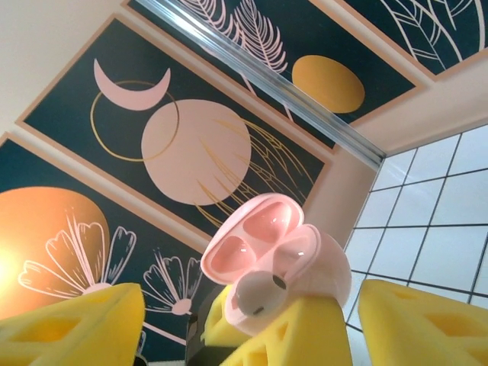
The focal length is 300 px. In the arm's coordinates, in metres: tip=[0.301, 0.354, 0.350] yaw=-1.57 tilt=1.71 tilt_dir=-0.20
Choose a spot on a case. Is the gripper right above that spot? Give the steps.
Case: at (320, 263)
Spot straight below the gripper: (250, 297)
Offset right in the picture ≈ 0.020 m
Offset up in the picture ≈ 0.003 m
Picture right, in the arm's axes = (cos(yaw), sin(yaw)) = (cos(-1.57), sin(-1.57)) = (0.001, -1.000)
Picture up, in the arm's axes = (-sin(yaw), cos(yaw)) = (1.000, 0.001)
Move = offset right * picture right + offset up * picture up = 0.020 * (0.001, -1.000) + 0.003 * (1.000, 0.001) = (0.003, -0.020) m
New position = tip + move = (0.301, 0.354) + (0.003, -0.020) = (0.304, 0.334) m
Distance to move = sqrt(0.003^2 + (-0.020)^2) = 0.02022 m
Lined up (within 0.02 m)? 0.02022 >= 0.02, so no
